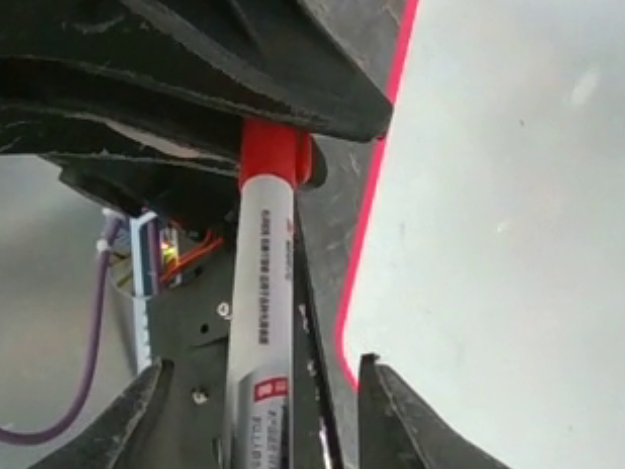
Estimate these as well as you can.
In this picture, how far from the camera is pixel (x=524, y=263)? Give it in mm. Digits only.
312
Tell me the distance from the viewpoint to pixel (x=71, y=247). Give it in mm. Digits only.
633
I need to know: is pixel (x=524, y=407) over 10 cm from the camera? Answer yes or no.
yes
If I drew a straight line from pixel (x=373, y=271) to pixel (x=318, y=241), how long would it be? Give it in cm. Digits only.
12.0
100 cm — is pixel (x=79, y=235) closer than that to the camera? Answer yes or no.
yes
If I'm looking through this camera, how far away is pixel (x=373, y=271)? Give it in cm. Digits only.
39.7
